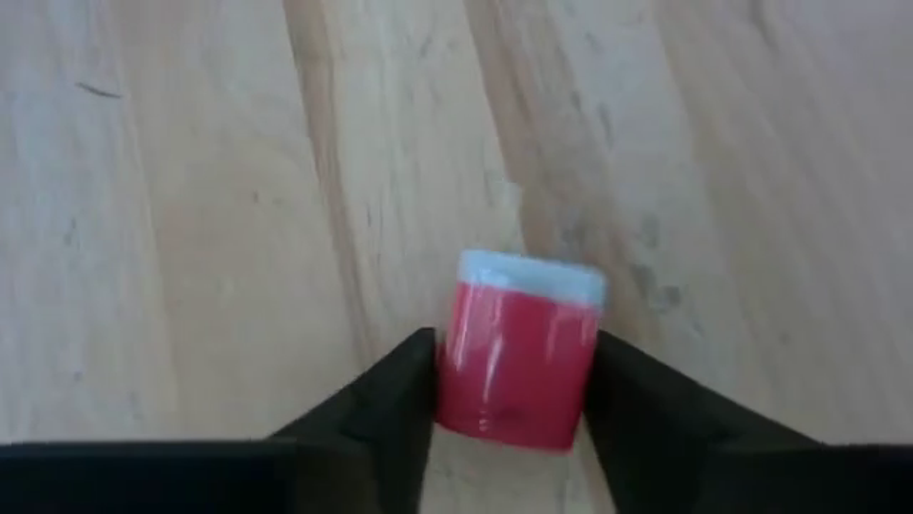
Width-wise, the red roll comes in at 2.6 cm.
